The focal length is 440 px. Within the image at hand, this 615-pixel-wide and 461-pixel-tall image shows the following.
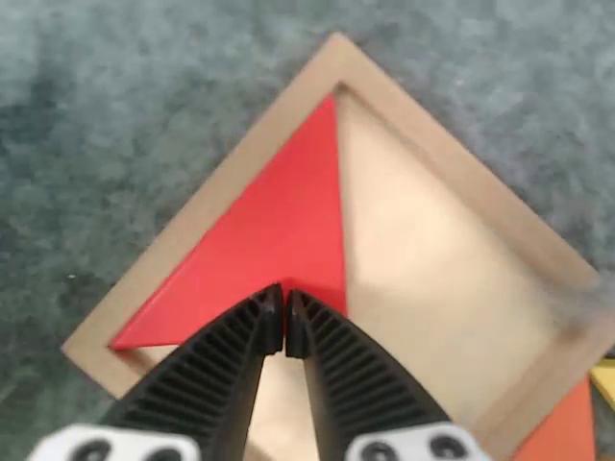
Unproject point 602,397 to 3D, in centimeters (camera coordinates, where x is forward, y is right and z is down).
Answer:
(14.3, 9.9, 5.6)

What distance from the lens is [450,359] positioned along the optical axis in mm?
137

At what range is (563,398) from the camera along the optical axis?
0.440 feet

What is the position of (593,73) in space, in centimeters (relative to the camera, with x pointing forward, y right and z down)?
(13.6, 9.0, -4.7)

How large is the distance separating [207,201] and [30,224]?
0.057 meters

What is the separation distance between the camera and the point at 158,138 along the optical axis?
13.4 cm

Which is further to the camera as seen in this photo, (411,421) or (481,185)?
(481,185)

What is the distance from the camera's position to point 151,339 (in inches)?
4.99

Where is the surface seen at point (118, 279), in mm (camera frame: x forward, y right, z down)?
(136, -57, 17)

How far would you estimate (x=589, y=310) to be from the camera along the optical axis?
5.32 inches

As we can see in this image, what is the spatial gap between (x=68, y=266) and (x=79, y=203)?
20 millimetres

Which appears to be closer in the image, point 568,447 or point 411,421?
point 411,421

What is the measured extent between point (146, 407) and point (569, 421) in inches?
4.99

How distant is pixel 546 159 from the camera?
0.137 metres

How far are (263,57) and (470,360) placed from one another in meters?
0.113

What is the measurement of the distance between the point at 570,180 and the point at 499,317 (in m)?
0.049

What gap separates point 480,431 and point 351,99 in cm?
10.9

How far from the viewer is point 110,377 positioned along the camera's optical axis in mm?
126

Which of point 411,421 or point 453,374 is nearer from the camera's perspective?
point 411,421

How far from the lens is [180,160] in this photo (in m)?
0.134

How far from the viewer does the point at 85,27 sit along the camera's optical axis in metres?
0.131
